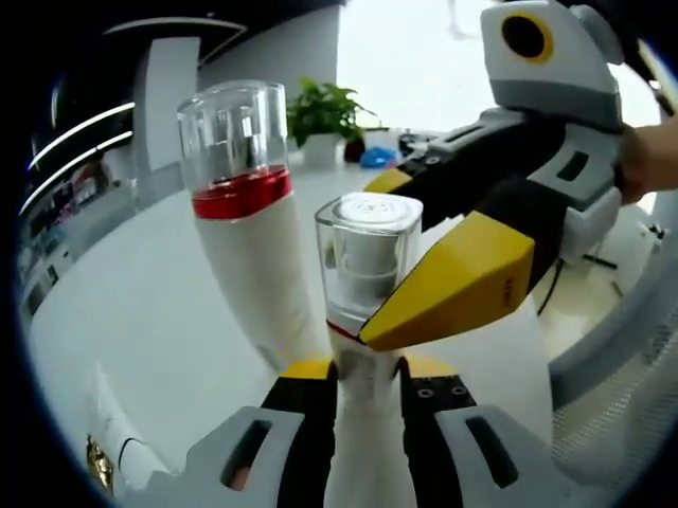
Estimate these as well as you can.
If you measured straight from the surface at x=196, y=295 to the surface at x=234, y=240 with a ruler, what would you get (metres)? About 0.194 metres apart.
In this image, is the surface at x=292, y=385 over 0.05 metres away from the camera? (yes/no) yes
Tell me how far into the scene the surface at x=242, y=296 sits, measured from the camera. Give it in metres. I'd say 0.088 metres.
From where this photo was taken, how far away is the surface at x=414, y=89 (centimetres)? That's 154.2 centimetres.
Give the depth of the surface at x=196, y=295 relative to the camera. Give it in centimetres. It's 20.1 centimetres away.
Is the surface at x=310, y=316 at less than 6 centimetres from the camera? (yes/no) no
